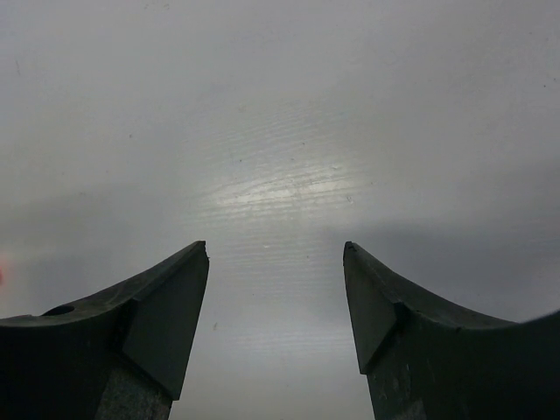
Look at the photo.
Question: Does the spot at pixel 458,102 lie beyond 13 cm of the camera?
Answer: yes

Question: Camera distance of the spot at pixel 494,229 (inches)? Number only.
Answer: 8.4

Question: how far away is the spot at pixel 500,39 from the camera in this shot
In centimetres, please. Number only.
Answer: 20.9

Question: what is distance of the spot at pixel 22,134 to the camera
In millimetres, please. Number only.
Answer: 349

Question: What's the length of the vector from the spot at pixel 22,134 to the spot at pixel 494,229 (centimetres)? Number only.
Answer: 43.5

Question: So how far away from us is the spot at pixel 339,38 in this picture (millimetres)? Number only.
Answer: 242

